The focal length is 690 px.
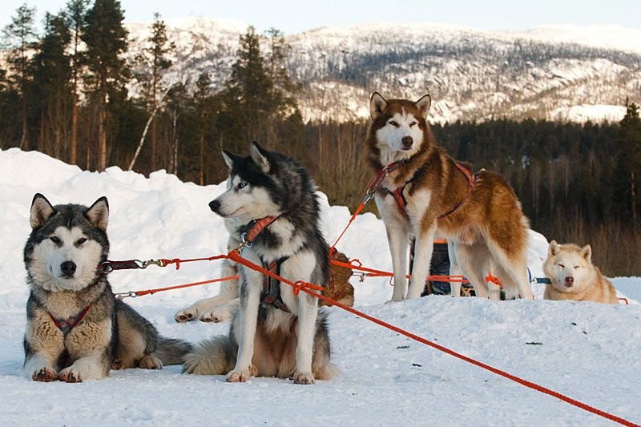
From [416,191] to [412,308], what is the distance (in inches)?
48.6

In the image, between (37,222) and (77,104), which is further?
(77,104)

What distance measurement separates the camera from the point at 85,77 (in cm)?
3453

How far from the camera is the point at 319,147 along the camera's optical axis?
22094 mm

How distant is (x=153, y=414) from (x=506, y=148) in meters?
80.1

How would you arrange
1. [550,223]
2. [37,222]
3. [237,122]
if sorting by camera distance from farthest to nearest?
[550,223] → [237,122] → [37,222]

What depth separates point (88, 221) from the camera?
4566mm

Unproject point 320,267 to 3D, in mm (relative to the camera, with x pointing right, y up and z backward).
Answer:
(-3, -359, -4613)

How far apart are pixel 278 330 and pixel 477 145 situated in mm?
78011

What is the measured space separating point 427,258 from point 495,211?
1.03m

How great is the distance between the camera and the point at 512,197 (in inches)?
315

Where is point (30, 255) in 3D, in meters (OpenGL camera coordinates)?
(-1.86, -0.27, -4.42)

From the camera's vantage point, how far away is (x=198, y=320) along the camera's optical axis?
843 centimetres

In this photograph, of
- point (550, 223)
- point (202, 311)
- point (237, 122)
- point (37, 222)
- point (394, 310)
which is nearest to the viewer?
point (37, 222)

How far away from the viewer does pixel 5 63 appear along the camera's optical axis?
41812 millimetres

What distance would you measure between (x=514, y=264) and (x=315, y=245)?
4.09 metres

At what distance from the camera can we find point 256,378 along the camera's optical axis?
15.1ft

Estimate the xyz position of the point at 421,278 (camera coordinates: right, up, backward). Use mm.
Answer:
(1106, -714, -7586)

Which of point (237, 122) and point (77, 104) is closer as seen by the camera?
point (77, 104)

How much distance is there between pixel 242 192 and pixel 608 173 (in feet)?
211

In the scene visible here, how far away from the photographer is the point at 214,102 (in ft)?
141

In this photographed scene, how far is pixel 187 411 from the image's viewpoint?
342 cm
